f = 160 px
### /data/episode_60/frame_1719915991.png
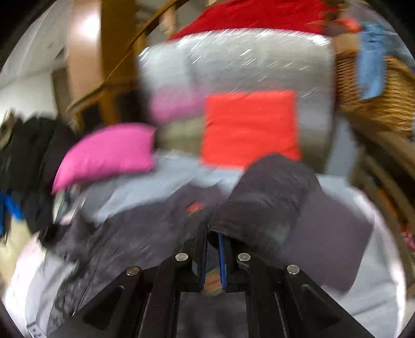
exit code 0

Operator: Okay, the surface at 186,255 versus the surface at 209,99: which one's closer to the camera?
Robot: It looks like the surface at 186,255 is nearer.
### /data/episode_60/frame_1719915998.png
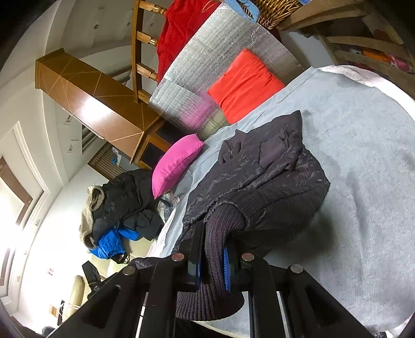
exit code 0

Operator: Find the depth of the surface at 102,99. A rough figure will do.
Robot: It's about 0.93 metres away.
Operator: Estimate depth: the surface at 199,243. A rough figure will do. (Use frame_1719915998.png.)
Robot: 0.09 metres or so.
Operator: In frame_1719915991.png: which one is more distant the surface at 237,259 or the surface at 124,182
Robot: The surface at 124,182 is the farther one.
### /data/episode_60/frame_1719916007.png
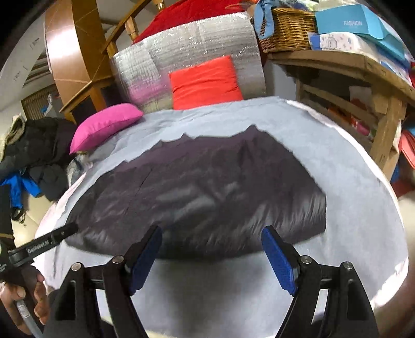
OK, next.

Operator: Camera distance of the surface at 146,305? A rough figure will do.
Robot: Close to 0.16 metres.
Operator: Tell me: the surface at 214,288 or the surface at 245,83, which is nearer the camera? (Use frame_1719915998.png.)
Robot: Closer: the surface at 214,288
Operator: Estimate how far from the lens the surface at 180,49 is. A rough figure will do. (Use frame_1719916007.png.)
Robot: 0.72 metres or so.
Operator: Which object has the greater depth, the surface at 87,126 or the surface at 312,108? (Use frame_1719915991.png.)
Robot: The more distant is the surface at 87,126.
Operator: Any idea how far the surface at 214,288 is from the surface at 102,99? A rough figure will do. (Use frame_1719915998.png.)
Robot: About 1.42 metres.
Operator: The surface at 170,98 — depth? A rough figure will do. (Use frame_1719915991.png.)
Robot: Approximately 0.74 metres.
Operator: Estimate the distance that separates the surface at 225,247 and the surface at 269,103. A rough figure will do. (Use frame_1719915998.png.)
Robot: 0.71 metres or so.
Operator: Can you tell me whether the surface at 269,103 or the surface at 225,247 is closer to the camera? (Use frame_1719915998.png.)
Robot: It's the surface at 225,247.
